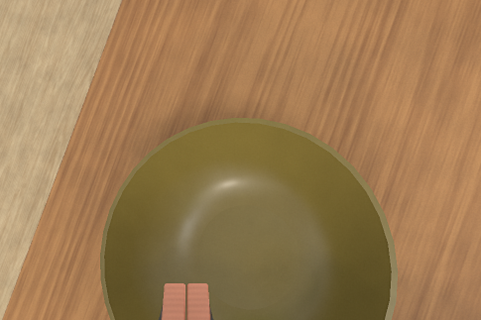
[request] Tell me the sideways distance I'd have to cover to line up with the bowl at 252,240.
[reply] Right by 4.6cm.
[request] Follow the gripper's pointing line: does it get within 4cm of the point at 202,252?
[reply] No.
[request] From fingertips to the point at 50,214, what's the distance?
[reply] 21.5cm.
[request] What depth would a depth sensor at the camera report for the bowl at 252,240?
[reply] 28.2cm.
[request] Along the approach vector, what's the offset from the TCP to the point at 202,252?
[reply] 12.1cm.
